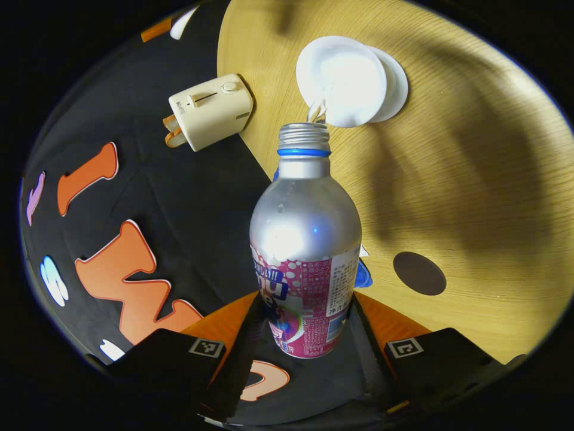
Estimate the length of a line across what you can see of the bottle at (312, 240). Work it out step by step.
Real size ~ 5.6 cm
Edges: (250, 240), (360, 240)
Size in pixels = 360 - 250 = 110 px
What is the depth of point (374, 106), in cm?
9.1
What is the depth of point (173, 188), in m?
0.361
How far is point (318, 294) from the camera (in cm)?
9.1
